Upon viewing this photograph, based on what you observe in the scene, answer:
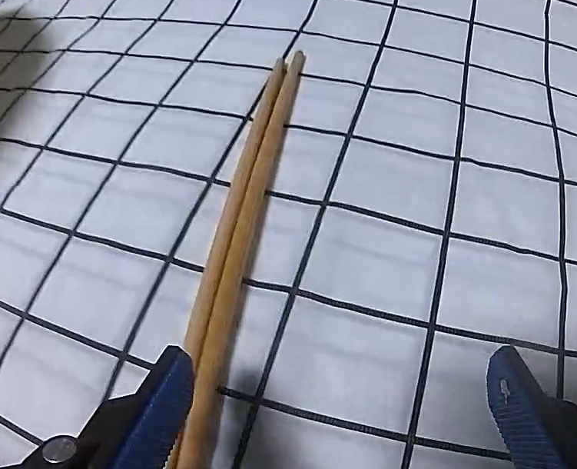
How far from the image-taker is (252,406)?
13.5 centimetres

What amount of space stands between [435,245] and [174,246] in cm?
9.5

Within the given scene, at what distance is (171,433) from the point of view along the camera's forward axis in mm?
99

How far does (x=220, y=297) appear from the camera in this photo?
15.4 centimetres

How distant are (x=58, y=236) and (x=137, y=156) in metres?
0.050

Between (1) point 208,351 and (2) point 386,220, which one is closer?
(1) point 208,351

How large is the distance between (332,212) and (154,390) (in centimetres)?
10.2

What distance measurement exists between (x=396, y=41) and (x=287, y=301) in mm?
167

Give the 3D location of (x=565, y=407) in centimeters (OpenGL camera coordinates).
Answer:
(5.6, -3.5, -7.9)

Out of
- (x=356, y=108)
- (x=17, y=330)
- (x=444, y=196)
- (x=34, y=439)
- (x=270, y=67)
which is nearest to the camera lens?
(x=34, y=439)

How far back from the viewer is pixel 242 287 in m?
0.160

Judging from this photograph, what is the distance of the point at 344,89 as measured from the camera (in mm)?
220

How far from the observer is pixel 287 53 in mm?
240

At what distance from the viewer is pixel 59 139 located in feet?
0.695

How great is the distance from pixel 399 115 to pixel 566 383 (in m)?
0.135

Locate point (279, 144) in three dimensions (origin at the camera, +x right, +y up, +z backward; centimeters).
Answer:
(-0.4, 3.8, -19.8)

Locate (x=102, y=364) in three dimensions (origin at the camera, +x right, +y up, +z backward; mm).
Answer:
(-63, -42, -145)

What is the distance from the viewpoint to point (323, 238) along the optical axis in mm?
169

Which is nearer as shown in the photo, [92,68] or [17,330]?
[17,330]

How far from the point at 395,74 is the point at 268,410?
17.3 centimetres

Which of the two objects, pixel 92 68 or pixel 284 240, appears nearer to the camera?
pixel 284 240

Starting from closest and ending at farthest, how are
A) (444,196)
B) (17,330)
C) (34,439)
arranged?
(34,439), (17,330), (444,196)

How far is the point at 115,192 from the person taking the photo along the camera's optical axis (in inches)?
7.43
